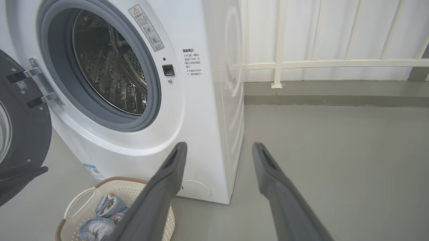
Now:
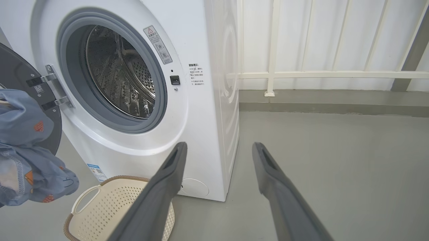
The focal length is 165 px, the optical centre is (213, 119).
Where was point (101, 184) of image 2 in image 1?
[96, 186]
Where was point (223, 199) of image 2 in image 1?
[227, 202]
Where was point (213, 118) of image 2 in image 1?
[214, 114]
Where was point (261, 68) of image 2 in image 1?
[268, 57]
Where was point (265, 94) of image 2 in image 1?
[272, 86]
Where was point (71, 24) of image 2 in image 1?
[50, 9]
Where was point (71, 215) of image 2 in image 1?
[64, 220]
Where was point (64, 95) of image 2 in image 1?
[51, 91]
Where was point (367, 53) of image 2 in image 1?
[384, 40]
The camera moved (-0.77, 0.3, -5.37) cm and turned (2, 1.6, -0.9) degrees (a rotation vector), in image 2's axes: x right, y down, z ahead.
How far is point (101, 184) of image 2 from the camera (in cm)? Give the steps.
In image 1: (96, 186)
Lens distortion: small
Corrected for the turn = (96, 186) rotated by (-2, -1.6, 0.9) degrees = (86, 192)
Parallax in x = 86 - 101 = -15 px
Pixels from centre = 86 - 213 = -127 px
Depth = (focal length * move right - pixels from centre * move ahead) / parallax = (165 * (-0.77) - (-127) * (-5.37)) / (-15) = (-127.05 - 681.99) / (-15) = -809.04 / (-15) = 53.9 cm
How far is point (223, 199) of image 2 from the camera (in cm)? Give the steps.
In image 1: (227, 202)
Lens distortion: small
Corrected for the turn = (227, 202) rotated by (-2, -1.6, 0.9) degrees = (221, 209)
Parallax in y = 209 - 199 = 10 px
Pixels from centre = 209 - 119 = 90 px
Depth = (focal length * move down - pixels from centre * move ahead) / parallax = (165 * 0.3 - 90 * (-5.37)) / 10 = (49.5 - (-483.3)) / 10 = 532.8 / 10 = 53.3 cm
